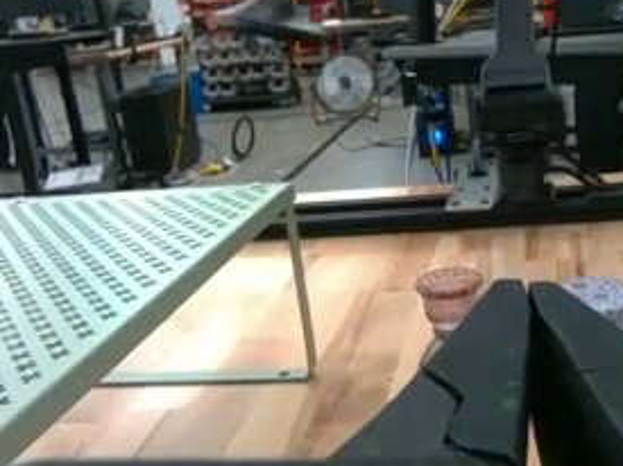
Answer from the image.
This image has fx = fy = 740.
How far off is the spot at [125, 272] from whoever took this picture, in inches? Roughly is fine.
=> Roughly 15 in
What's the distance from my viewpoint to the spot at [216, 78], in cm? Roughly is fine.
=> Roughly 487 cm
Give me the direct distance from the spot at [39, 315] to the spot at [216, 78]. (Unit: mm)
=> Roughly 4663 mm
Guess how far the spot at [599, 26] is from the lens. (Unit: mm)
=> Roughly 1170 mm
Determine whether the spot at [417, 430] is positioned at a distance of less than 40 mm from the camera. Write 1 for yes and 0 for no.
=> 0
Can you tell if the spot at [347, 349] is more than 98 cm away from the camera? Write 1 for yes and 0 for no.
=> 0
